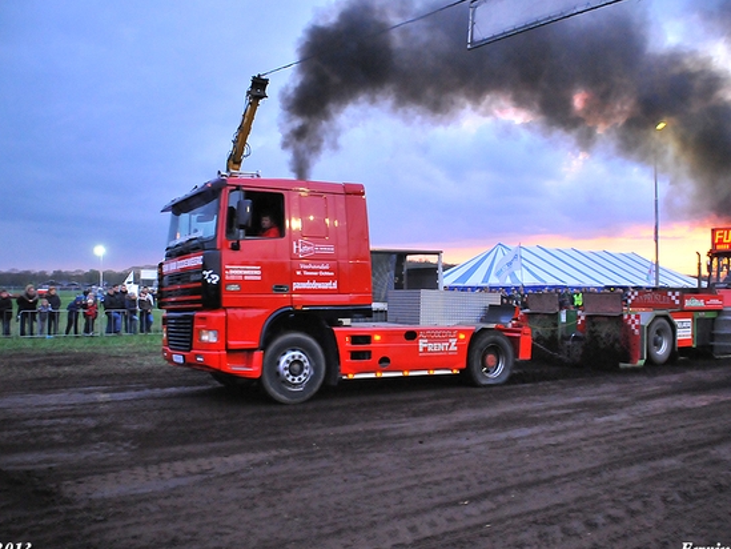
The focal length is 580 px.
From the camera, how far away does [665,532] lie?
3.74 m

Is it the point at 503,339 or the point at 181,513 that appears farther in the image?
the point at 503,339

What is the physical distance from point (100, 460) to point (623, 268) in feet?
95.8

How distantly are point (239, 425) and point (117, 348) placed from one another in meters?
9.39

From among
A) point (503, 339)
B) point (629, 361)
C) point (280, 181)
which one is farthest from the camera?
point (629, 361)

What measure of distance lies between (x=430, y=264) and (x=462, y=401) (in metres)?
2.89

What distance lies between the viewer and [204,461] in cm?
521

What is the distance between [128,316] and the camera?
1800 centimetres

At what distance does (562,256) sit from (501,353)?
1953 centimetres

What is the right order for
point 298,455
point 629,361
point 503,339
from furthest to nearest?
point 629,361
point 503,339
point 298,455

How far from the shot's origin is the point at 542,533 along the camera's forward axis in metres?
3.70

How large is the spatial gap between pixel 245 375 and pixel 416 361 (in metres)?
2.63

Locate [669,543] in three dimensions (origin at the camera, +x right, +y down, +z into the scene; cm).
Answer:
(189, 167, 358)

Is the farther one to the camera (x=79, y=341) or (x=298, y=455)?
(x=79, y=341)

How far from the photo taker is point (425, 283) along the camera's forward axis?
1027 cm

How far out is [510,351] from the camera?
31.9 ft

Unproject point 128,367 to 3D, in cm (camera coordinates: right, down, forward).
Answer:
(-474, 185, 1150)

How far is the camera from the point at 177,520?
12.7 feet

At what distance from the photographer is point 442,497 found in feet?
14.2

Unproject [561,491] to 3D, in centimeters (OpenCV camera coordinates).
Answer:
(152, 168, 447)

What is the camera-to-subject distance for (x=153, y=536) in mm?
3610

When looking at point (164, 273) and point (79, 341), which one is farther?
point (79, 341)

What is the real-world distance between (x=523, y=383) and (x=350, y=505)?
21.3 ft
